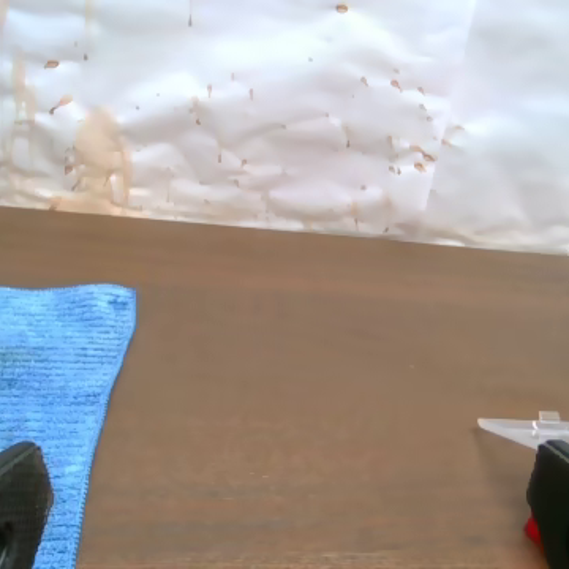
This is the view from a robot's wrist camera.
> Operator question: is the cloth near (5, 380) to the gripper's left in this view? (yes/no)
yes
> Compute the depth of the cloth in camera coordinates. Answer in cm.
Its depth is about 34.6 cm.
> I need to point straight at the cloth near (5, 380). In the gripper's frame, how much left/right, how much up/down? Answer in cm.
You'd move 19.8 cm to the left and 13.8 cm down.
